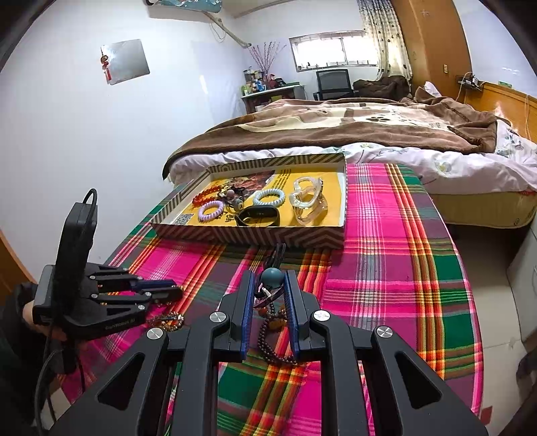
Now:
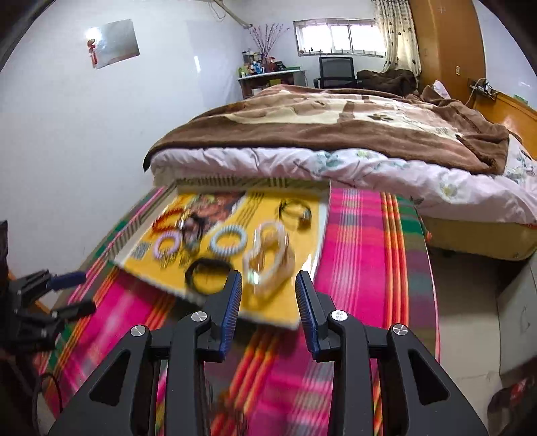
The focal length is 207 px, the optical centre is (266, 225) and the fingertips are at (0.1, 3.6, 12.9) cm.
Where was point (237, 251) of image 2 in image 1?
[278, 202]
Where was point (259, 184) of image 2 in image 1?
[287, 162]
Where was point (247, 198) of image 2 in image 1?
[277, 174]
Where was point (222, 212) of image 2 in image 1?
[257, 184]
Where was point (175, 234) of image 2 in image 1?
[218, 201]
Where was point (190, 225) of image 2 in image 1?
[231, 193]
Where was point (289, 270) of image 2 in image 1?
[324, 208]
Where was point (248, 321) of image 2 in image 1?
[297, 247]
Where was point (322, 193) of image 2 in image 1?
[338, 165]
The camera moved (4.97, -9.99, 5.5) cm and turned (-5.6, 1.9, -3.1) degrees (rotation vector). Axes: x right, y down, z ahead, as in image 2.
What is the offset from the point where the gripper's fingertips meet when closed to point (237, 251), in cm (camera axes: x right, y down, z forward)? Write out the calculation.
Match in image 1: (278, 202)
Lens distortion: small
Corrected for the turn = (278, 202) rotated by (5.6, -1.9, 3.1) degrees = (273, 182)
Parallax in y = 182 - 251 = -69 px
Pixels from centre = 182 - 225 = -43 px
Depth = (focal length · move down - pixels from centre · move ahead) / parallax = (207 · (-9.99) - (-43) · 5.5) / (-69) = (-2067.93 - (-236.5)) / (-69) = -1831.43 / (-69) = 26.5 cm
Right of the camera ≈ -3.9 cm
Down from the camera ≈ 3.4 cm
Offset = (right, down, depth) - fingertips = (-3.9, 3.4, 26.5) - (0.1, 3.6, 12.9) = (-4.0, -0.2, 13.6) cm
Between the fingers? no
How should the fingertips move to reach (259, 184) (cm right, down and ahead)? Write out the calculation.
Match in image 1: (287, 162)
Lens distortion: small
Corrected for the turn = (287, 162) rotated by (5.6, -1.9, 3.1) degrees = (285, 140)
Parallax in y = 140 - 184 = -44 px
Pixels from centre = 140 - 225 = -85 px
Depth = (focal length · move down - pixels from centre · move ahead) / parallax = (207 · (-9.99) - (-85) · 5.5) / (-44) = (-2067.93 - (-467.5)) / (-44) = -1600.43 / (-44) = 36.4 cm
Right of the camera = (x - centre x) · depth / focal length = (259 - 266) · 36.4 / 207 = -1.2 cm
Down from the camera = (y - centre y) · depth / focal length = (184 - 225) · 36.4 / 207 = -7.2 cm
Offset = (right, down, depth) - fingertips = (-1.2, -7.2, 36.4) - (0.1, 3.6, 12.9) = (-1.3, -10.8, 23.5) cm
Between the fingers? no
